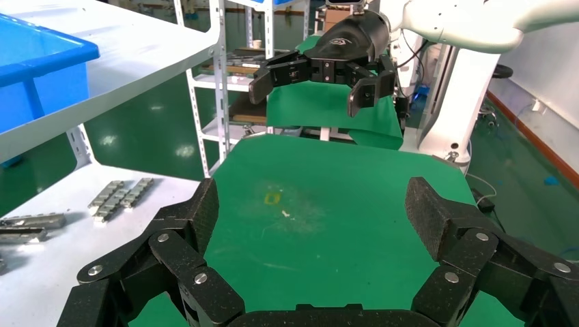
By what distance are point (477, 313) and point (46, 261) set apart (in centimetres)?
81.6

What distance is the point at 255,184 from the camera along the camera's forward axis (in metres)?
0.677

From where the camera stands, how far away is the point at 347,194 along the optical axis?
67.0 cm

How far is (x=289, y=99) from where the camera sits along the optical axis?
1440 mm

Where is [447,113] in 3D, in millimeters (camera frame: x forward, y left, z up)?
(1914, -1019, 349)

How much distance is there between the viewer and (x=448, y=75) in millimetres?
1814

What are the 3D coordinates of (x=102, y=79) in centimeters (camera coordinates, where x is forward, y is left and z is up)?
(42.7, 27.2, 12.8)

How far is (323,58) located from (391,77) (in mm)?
80

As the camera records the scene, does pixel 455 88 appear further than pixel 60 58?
Yes

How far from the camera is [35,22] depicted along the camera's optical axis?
1.771ft

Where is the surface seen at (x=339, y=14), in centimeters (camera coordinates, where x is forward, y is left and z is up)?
(333.0, -55.7, 172.3)

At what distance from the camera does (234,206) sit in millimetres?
609

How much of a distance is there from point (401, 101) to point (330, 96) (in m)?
0.449

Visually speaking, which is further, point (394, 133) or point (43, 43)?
point (394, 133)

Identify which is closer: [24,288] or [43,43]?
[43,43]

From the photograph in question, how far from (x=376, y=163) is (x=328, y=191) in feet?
0.622

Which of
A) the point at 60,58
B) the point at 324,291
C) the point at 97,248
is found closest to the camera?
the point at 60,58

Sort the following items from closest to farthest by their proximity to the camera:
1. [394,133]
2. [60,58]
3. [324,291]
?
1. [60,58]
2. [324,291]
3. [394,133]

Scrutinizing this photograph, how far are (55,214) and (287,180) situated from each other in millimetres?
551

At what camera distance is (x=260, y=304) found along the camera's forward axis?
0.438 metres

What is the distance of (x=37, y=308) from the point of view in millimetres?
538

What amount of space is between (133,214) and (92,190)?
16.8 cm

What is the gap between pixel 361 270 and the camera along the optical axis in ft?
1.648
